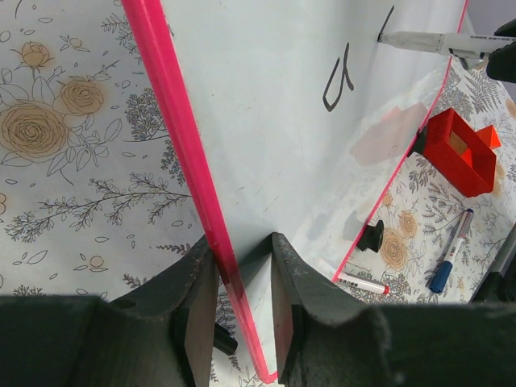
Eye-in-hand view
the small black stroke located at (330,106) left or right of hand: right
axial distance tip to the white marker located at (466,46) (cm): 7
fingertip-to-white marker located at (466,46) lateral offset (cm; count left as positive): -10
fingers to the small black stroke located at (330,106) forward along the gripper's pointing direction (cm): 4
